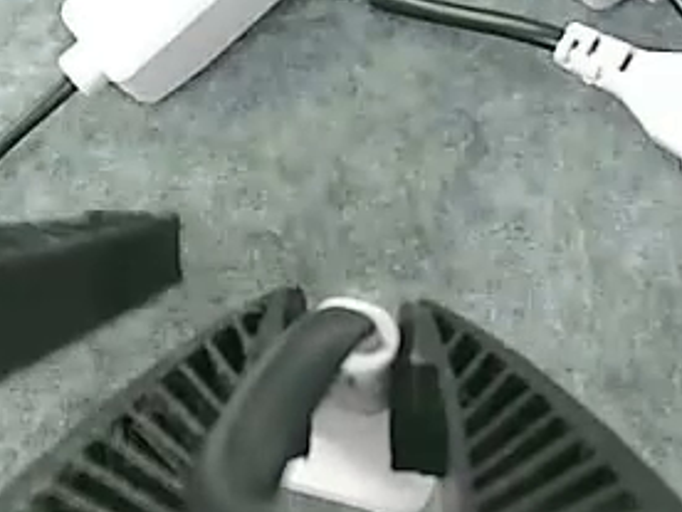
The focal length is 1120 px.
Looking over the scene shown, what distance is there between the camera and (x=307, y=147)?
248mm

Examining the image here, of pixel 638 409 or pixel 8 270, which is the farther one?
pixel 638 409

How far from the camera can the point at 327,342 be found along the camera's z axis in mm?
123

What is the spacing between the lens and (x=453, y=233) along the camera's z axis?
0.767ft

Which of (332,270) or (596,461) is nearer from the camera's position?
(596,461)

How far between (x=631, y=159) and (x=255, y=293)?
0.084m

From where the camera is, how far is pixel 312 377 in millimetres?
118

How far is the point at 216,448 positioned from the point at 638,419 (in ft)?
0.425

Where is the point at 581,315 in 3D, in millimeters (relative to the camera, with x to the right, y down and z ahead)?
(48, 12, 222)

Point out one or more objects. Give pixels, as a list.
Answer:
- white plug (347, 448)

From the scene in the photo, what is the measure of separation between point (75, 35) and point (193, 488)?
196mm

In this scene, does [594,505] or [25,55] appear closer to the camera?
[594,505]

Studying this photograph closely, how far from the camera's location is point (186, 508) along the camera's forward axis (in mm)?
99

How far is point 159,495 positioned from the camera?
100 mm

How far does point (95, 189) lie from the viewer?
25.8 cm

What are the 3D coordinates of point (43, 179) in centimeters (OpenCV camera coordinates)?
(-6.9, -1.8, 26.3)

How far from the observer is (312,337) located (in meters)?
0.122

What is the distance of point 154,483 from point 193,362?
2.1 centimetres
